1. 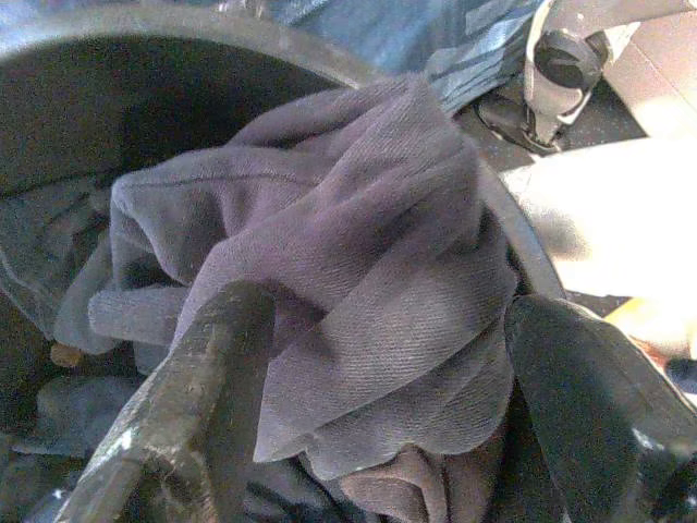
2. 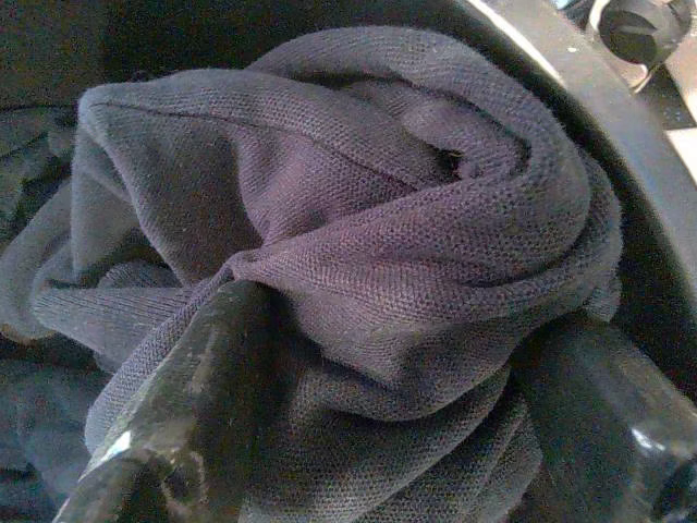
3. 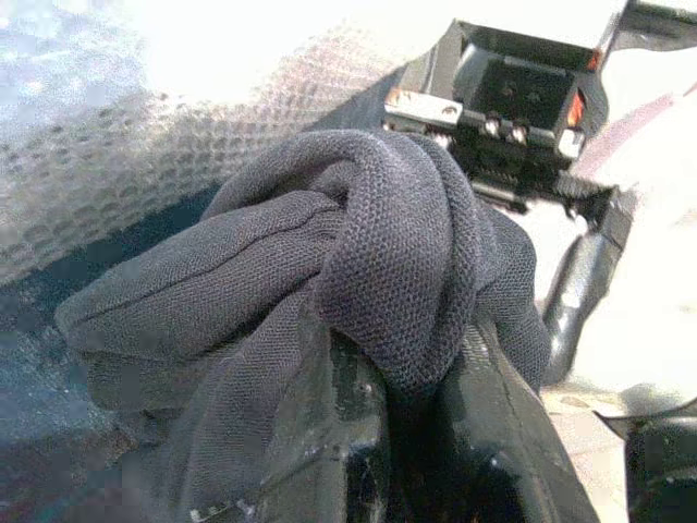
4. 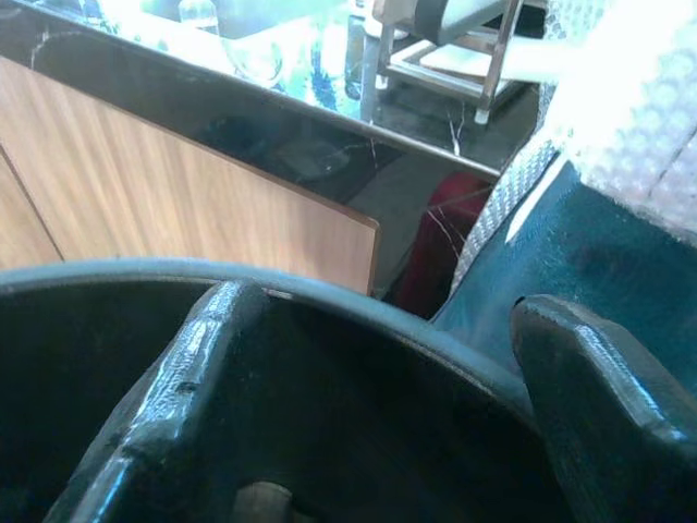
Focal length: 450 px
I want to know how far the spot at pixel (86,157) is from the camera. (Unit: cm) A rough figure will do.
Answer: around 76cm
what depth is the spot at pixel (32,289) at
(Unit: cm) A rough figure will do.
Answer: around 14cm
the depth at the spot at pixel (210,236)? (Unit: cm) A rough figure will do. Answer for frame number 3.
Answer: around 11cm
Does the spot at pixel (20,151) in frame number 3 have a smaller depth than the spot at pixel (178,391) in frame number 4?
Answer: no
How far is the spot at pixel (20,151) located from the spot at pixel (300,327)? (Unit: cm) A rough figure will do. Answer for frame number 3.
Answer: around 10cm
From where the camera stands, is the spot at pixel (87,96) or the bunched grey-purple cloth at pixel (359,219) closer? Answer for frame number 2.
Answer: the bunched grey-purple cloth at pixel (359,219)
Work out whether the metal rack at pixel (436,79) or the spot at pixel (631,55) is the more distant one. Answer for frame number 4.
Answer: the metal rack at pixel (436,79)
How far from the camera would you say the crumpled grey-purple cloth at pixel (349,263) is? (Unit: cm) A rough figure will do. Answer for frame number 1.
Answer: around 11cm
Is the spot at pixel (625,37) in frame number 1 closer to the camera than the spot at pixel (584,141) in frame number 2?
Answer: no
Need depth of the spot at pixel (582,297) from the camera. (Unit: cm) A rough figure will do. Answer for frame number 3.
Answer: around 14cm
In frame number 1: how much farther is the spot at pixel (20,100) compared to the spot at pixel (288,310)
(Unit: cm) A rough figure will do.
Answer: around 4cm
